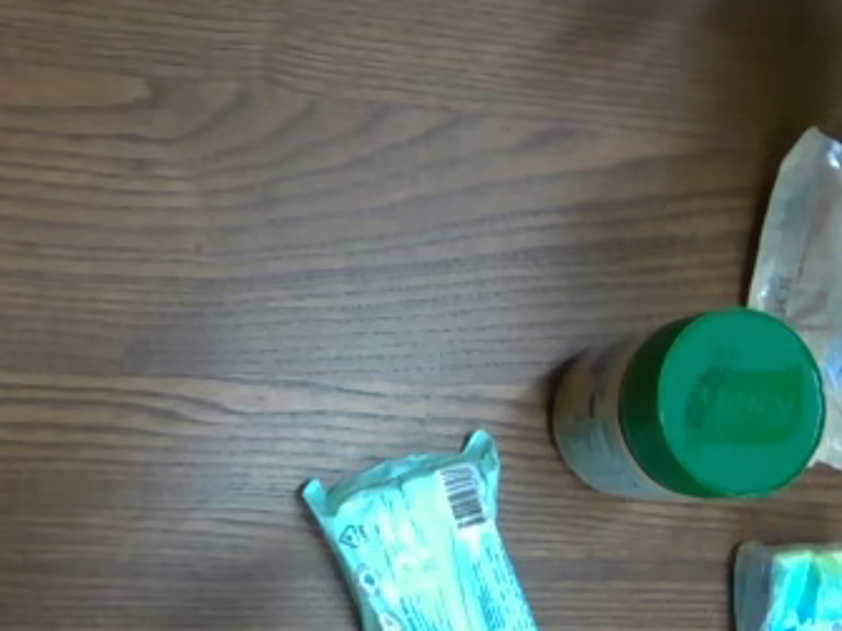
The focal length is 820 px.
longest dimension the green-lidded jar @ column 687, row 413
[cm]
Approximately 9.5 centimetres.

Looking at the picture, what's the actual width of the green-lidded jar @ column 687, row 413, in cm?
My estimate is 6.1 centimetres.

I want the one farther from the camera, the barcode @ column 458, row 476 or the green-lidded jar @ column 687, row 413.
The barcode is further.

